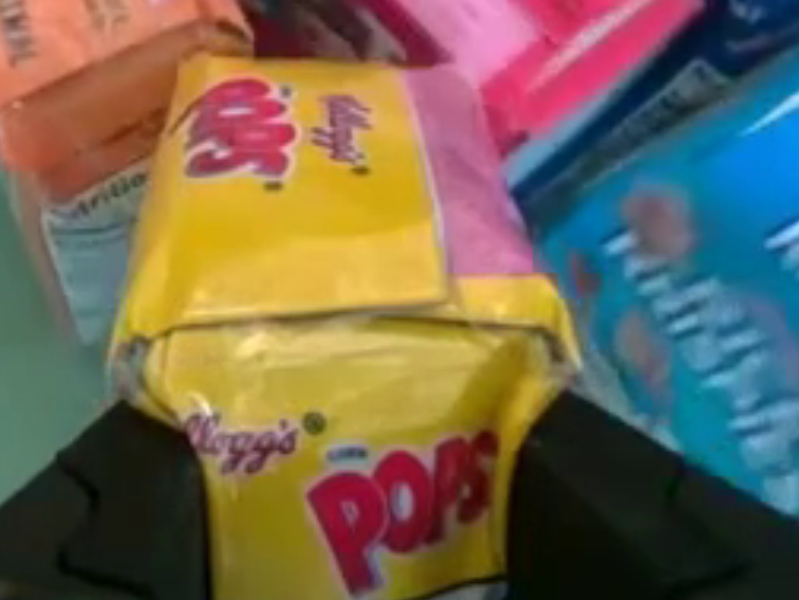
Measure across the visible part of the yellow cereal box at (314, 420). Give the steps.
Physical size ≈ 3.0 cm
Endpoints: (154, 413), (527, 430)
Apparent size = √((527 − 154)² + (430 − 413)²) = 373 px
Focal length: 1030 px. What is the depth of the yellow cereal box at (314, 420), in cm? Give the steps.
Distance = focal length × physical size ÷ apparent size = 1030 × 3.0 ÷ 373 = 8.3 cm
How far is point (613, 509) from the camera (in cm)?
6.8
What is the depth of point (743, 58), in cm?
16.3
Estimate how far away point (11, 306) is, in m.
0.25
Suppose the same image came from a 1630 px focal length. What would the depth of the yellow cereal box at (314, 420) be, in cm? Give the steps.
Distance = focal length × physical size ÷ apparent size = 1630 × 3.0 ÷ 373 = 13.1 cm
